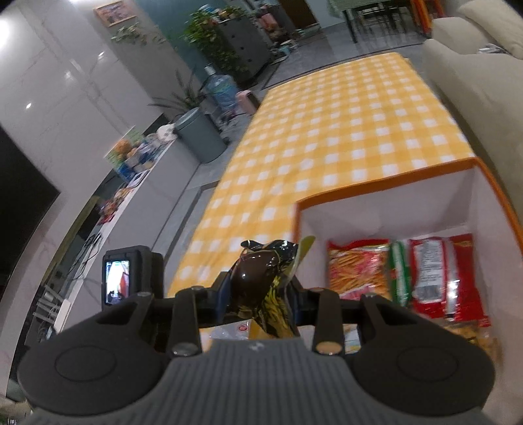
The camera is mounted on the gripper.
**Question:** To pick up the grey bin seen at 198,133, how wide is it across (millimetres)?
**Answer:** 246 millimetres

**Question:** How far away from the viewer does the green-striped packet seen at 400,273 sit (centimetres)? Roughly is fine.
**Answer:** 23 centimetres

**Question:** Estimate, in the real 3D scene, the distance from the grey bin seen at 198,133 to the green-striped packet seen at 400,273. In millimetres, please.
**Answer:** 1694 millimetres

